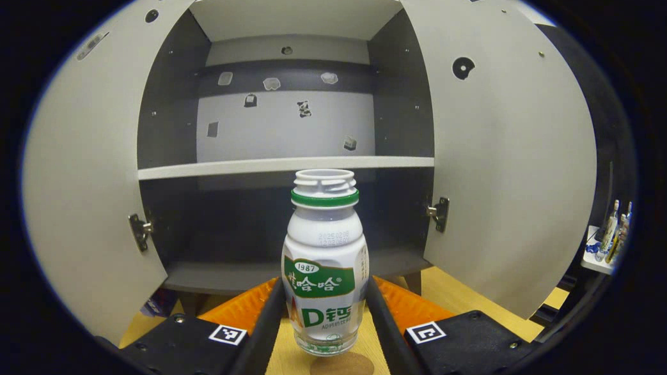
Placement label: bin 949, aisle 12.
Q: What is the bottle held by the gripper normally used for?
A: Holding a drink.
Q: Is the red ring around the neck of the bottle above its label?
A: The ring is green, not red.
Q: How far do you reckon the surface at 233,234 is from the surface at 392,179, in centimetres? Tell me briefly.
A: Roughly 38.9 centimeters.
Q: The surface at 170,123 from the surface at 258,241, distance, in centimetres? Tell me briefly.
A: My estimate is 33.7 centimeters.
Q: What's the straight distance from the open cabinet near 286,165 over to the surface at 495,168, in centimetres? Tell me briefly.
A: Best guess: 25.6 centimeters.
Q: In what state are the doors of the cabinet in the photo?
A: They are open.
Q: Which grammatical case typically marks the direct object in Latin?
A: The accusative case.
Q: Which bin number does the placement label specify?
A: The placement label specifies bin 949.
